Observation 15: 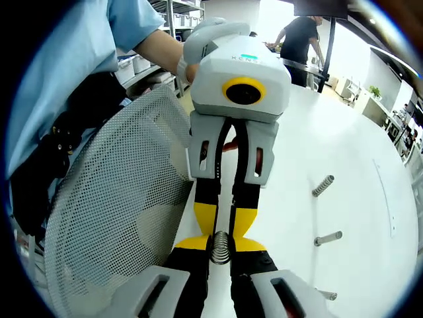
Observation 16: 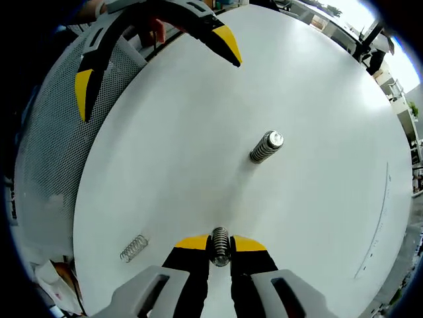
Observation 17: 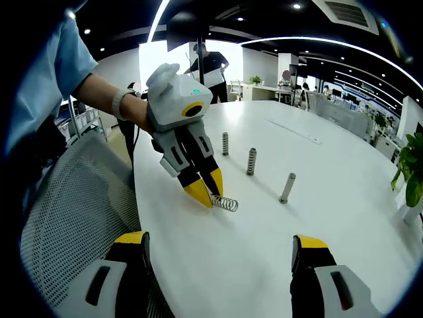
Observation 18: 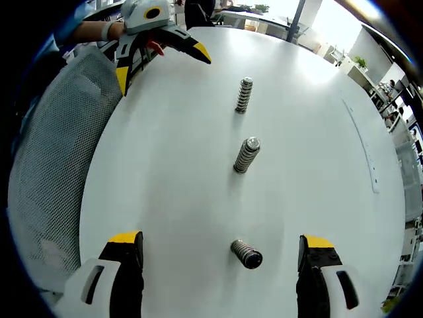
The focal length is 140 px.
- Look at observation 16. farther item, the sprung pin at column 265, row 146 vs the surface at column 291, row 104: The surface at column 291, row 104.
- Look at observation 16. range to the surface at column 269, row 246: 13.6 cm.
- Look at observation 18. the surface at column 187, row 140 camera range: 17.4 cm.
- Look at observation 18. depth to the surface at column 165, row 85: 21.3 cm.
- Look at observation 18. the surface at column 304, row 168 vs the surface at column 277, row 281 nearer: The surface at column 277, row 281.
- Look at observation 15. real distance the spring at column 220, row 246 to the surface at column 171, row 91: 25.1 cm.
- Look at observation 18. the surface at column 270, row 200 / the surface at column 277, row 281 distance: 10.6 cm.
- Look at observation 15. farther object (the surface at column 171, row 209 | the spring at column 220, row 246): The surface at column 171, row 209.
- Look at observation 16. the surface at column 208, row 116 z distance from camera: 15.7 cm.
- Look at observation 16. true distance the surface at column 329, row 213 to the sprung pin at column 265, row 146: 14.5 cm.
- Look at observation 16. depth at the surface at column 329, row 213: 14.0 cm.
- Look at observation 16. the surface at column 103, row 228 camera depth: 13.7 cm.
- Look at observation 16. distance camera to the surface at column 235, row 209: 14.3 cm.
